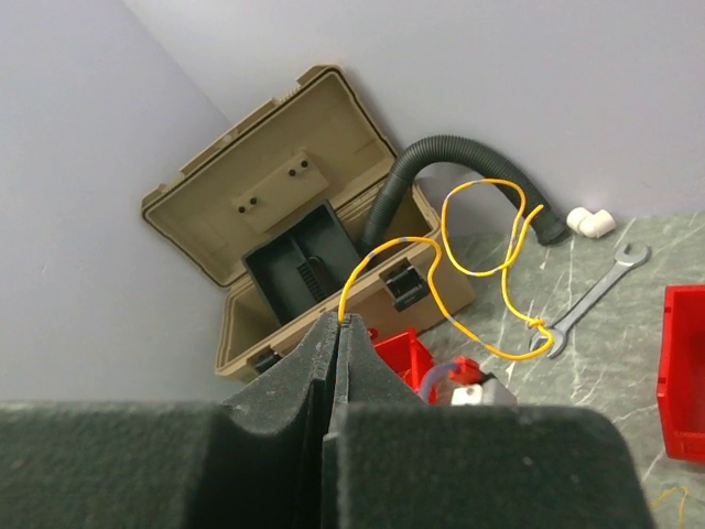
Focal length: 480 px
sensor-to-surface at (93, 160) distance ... 82.5 centimeters
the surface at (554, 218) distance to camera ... 78.3 centimeters
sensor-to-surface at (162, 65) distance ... 93.1 centimeters
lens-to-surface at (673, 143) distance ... 63.1 centimeters
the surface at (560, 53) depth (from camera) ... 61.0 centimeters
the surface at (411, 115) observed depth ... 80.4 centimeters
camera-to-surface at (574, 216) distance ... 76.1 centimeters
